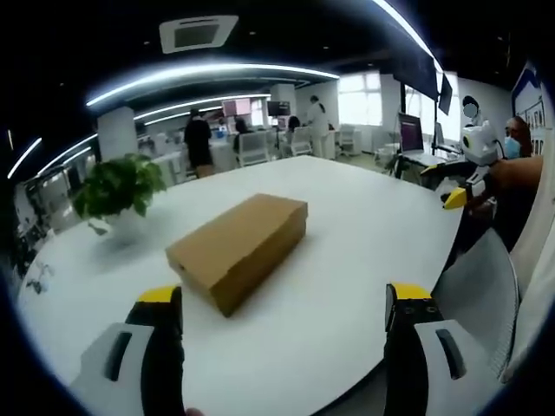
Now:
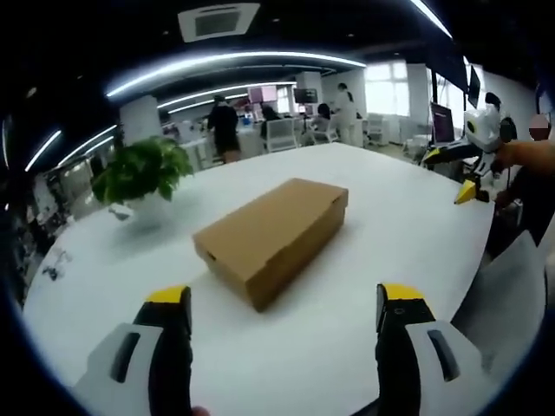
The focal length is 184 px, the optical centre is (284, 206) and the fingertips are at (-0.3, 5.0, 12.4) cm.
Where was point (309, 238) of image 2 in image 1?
[268, 249]
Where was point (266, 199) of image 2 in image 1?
[230, 214]
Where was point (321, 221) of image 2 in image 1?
[279, 233]
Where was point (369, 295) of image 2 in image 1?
[332, 299]
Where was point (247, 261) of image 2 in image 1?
[212, 270]
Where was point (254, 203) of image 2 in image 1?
[219, 218]
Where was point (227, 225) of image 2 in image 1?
[195, 239]
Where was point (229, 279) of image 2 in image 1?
[198, 288]
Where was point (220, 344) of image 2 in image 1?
[193, 347]
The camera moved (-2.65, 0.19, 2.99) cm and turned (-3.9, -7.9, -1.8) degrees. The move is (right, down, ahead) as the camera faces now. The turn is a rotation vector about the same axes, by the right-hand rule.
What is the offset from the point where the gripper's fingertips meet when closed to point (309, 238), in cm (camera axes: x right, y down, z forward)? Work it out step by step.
In image 1: (268, 249)
Lens distortion: small
With the camera's turn undone = (268, 249) rotated by (3.9, 7.9, 1.8) degrees = (292, 236)
Disparity in x = 292 - 309 = -17 px
Pixels from centre = 292 - 284 = 8 px
Depth = (focal length * move right - pixels from centre * move ahead) / disparity = (184 * (-2.65) - 8 * 2.99) / (-17) = (-487.6 - 23.92) / (-17) = -511.52 / (-17) = 30.1 cm
Right of the camera ≈ 4.1 cm
Down from the camera ≈ 5.4 cm
Offset = (right, down, depth) - fingertips = (4.1, 5.4, 30.1) - (-0.3, 5.0, 12.4) = (4.4, 0.4, 17.7) cm
Between the fingers? no
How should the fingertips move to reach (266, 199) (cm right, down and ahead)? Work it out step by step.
In image 1: (230, 214)
Lens distortion: small
With the camera's turn undone = (230, 214) rotated by (3.9, 7.9, 1.8) degrees = (257, 200)
Disparity in x = 257 - 266 = -9 px, too small to triangulate
Estimated depth ≈ 38.3 cm
Right of the camera = (x - centre x) * depth / focal length = (266 - 284) * 38.3 / 184 = -3.7 cm
Down from the camera = (y - centre y) * depth / focal length = (199 - 206) * 38.3 / 184 = -1.5 cm
Offset = (right, down, depth) - fingertips = (-3.7, -1.5, 38.3) - (-0.3, 5.0, 12.4) = (-3.4, -6.5, 25.9) cm
Between the fingers? no
